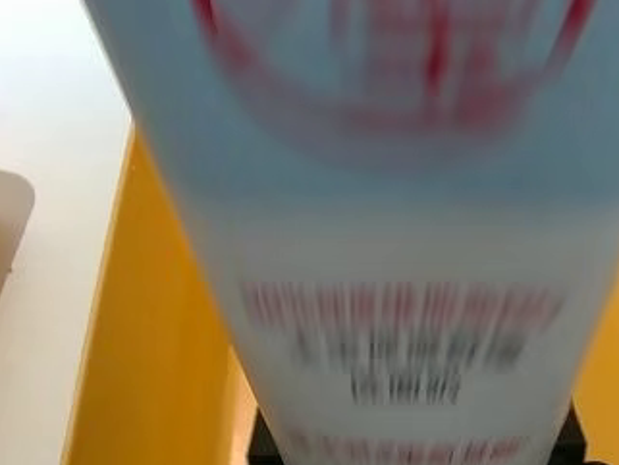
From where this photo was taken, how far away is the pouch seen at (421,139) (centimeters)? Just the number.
7

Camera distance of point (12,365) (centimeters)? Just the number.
29

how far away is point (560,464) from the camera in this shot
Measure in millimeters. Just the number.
149

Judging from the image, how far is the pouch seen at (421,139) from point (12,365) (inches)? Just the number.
10

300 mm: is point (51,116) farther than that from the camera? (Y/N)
Y

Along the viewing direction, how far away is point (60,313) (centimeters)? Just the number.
31

